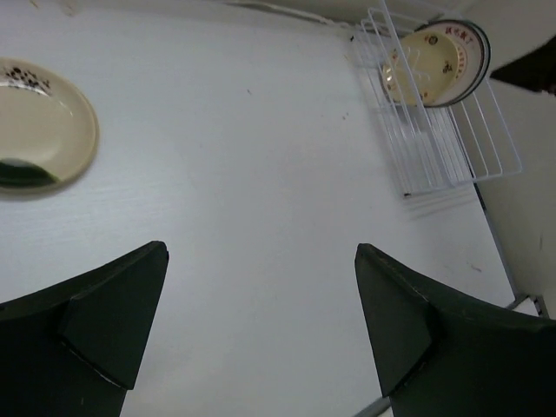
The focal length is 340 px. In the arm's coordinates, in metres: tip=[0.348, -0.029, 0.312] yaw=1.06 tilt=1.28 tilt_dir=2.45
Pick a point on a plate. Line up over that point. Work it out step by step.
Plate: at (49, 125)
Spot straight below the gripper: (135, 301)
Offset right in the image ≈ -0.123 m
Offset up in the image ≈ 0.189 m
Image right, in the arm's axes = (cos(yaw), sin(yaw)) = (cos(1.06), sin(1.06)) = (0.489, 0.872)
Image up, in the arm's axes = (-sin(yaw), cos(yaw)) = (-0.872, 0.489)
Move = offset right × image right + offset up × image up = -0.123 × (0.489, 0.872) + 0.189 × (-0.872, 0.489) = (-0.225, -0.015) m
New position = tip + move = (0.348, -0.029) + (-0.225, -0.015) = (0.123, -0.044) m
Length of the move = √((-0.225)² + (-0.015)²) = 0.225 m
Already lined up (within 0.02 m)? 0.225 ≥ 0.02, so no
